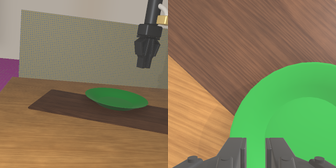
Operator: is the plate at (317, 117) further away than 4 inches from cam
Robot: yes
Operator: Give me the range from the camera to pixel (218, 3).
Robot: About 10.1 inches.
Operator: Calculate the distance from pixel (280, 15) to the plate at (317, 117).
Robot: Estimated: 5.6 inches.
Operator: Compute the depth of pixel (280, 15) in camera coordinates.
Robot: I'd say 10.0 inches.
Operator: What's the straight distance from pixel (260, 147) over to pixel (218, 3)?
Robot: It comes to 7.7 inches.
Operator: From the camera, how far is pixel (260, 147)?
Robot: Roughly 9.8 inches from the viewpoint.
